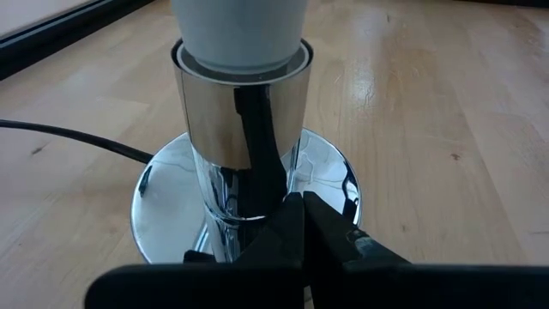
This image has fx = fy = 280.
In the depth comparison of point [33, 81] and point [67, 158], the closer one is point [67, 158].
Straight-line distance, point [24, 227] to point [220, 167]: 16 cm.
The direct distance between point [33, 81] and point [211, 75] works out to 32 cm.
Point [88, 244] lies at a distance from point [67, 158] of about 8 cm.
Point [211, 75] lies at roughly 8 cm from the camera.
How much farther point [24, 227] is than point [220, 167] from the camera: 8 cm.
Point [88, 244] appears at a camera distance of 16 cm.
